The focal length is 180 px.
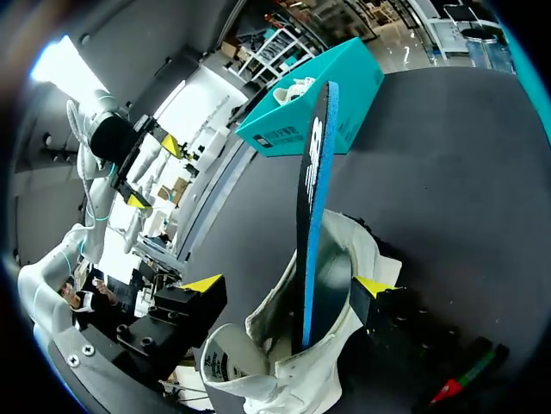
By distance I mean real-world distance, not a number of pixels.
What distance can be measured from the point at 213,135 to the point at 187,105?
4.424 feet

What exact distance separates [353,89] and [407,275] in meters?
0.336

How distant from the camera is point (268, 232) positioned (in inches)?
14.91

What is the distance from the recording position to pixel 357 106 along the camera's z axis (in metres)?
0.299

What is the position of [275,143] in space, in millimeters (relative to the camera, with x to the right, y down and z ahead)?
(-35, -180, 452)

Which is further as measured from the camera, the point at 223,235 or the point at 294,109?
the point at 223,235

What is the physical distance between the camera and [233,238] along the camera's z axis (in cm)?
48.8

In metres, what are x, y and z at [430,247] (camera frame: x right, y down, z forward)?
(0.152, 0.038, 0.149)

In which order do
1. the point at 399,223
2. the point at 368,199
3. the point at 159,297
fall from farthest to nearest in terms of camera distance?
the point at 368,199 > the point at 399,223 > the point at 159,297

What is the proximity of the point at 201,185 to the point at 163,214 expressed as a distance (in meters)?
3.004

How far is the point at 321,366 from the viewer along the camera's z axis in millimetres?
87

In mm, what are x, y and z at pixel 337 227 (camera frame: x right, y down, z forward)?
(39, 12, 142)

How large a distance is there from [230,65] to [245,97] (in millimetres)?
1100

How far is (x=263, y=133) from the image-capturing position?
1.395 ft

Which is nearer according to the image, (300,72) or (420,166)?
(420,166)

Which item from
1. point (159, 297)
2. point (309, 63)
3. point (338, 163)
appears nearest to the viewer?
point (159, 297)

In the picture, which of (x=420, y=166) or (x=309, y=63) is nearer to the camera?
(x=420, y=166)

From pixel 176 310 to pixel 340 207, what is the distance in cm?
25.1

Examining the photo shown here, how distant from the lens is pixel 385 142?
25.7cm

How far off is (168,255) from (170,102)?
3860 mm

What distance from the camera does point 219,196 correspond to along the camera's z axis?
1.091 m

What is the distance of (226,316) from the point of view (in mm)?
343

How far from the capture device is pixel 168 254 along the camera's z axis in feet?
5.602
